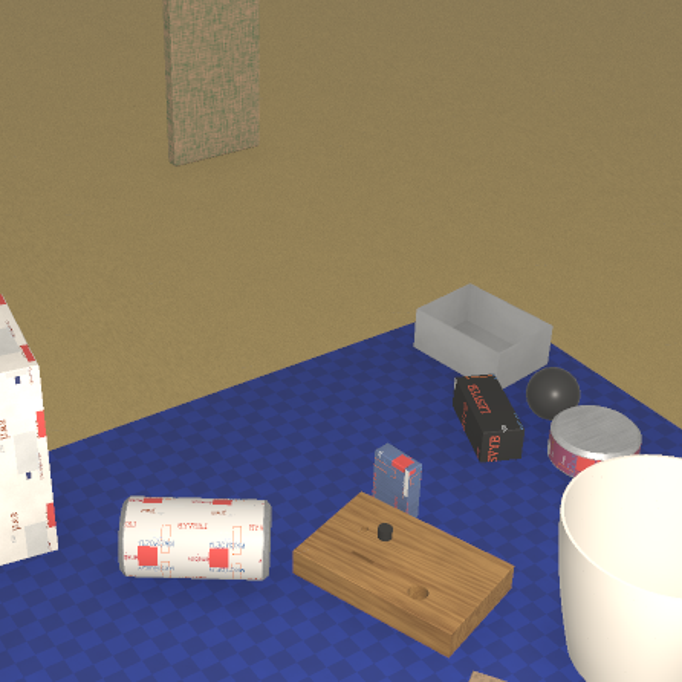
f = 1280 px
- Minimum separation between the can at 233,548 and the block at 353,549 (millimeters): 20 millimeters
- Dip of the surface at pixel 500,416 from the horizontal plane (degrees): 0 degrees
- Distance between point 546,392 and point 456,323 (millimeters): 200 millimeters
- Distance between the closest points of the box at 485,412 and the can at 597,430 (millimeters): 26 millimeters
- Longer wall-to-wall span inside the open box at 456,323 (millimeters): 112 millimeters
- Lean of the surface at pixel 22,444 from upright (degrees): 0 degrees
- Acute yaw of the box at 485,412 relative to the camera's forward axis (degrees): 13 degrees
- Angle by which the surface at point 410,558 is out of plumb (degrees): 90 degrees
